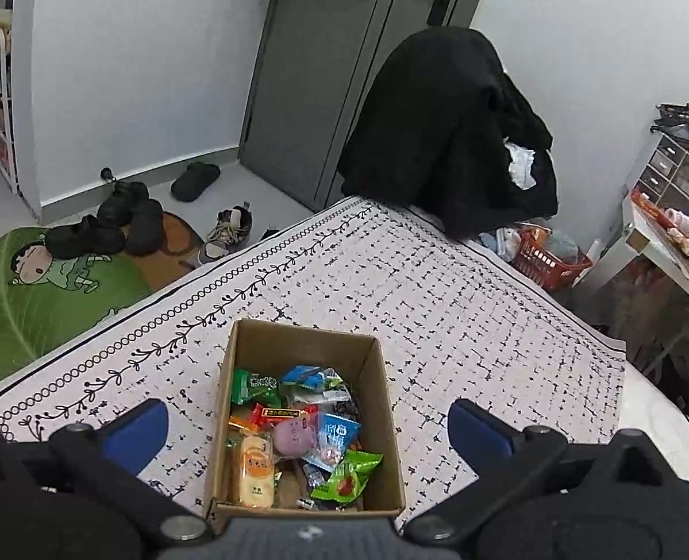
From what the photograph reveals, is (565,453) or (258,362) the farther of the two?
(258,362)

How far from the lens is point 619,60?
847mm

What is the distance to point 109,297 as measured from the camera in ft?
3.406

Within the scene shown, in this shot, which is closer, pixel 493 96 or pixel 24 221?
pixel 493 96

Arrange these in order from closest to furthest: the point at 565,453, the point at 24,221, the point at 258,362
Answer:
the point at 565,453 < the point at 258,362 < the point at 24,221

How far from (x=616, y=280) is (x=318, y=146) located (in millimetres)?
1118

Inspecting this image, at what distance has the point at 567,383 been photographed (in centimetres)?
60.5

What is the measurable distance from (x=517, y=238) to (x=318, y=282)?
1.625ft

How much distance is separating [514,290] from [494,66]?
0.507 metres

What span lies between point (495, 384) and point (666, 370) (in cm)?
87.9

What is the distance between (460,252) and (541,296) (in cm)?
18.5

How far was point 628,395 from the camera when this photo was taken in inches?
24.87

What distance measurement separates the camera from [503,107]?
78.3 cm

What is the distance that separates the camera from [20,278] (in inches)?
38.17

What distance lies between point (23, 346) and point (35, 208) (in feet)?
1.910

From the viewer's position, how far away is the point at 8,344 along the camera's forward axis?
0.811m

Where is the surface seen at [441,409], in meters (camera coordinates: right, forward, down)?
(0.124, 0.515, 0.162)

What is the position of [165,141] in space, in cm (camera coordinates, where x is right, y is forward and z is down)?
(-65.9, 143.8, -52.9)

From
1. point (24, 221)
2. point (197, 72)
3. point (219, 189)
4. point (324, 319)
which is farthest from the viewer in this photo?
point (219, 189)

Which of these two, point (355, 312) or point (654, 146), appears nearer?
point (355, 312)

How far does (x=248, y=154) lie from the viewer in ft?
5.865

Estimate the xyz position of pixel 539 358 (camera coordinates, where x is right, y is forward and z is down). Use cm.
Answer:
(31.9, 63.7, 12.3)

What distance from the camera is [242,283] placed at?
583 mm
